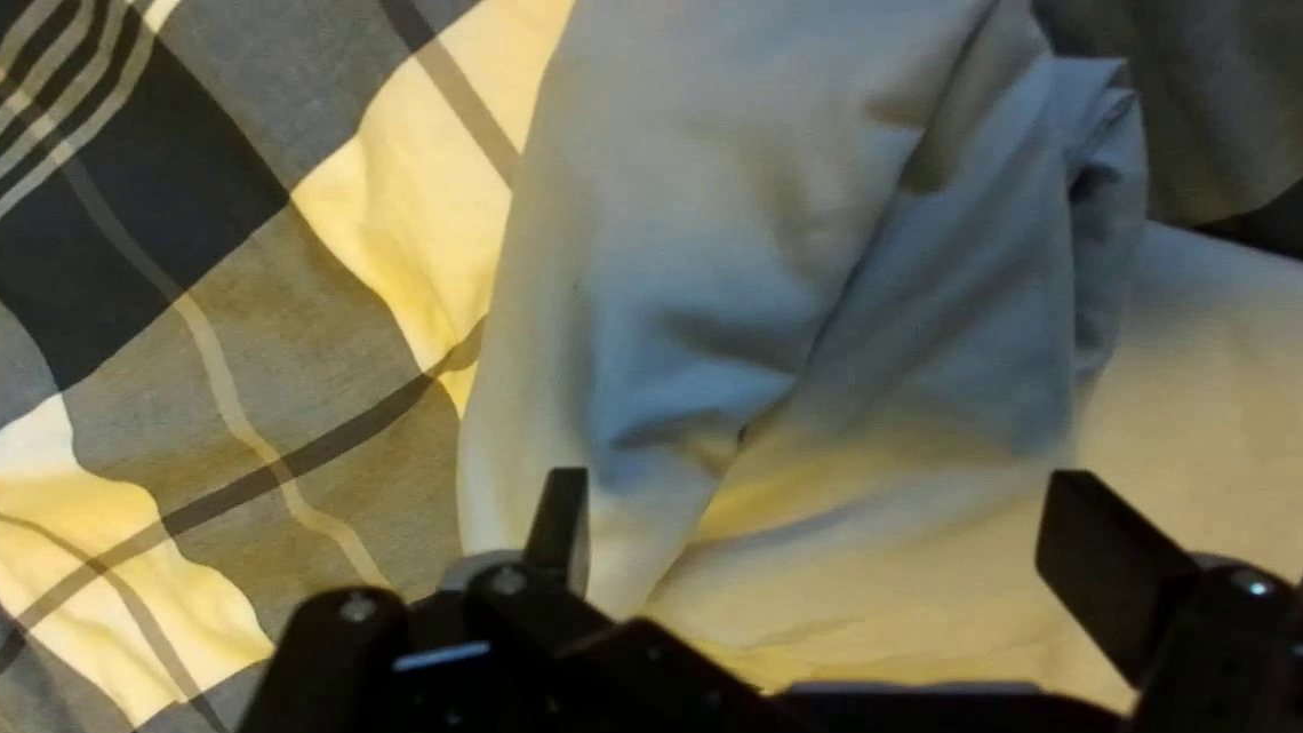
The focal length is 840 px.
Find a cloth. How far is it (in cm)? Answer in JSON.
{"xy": [825, 221], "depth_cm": 17.3}
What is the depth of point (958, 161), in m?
0.170
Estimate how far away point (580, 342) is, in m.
0.189
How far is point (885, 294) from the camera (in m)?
0.181
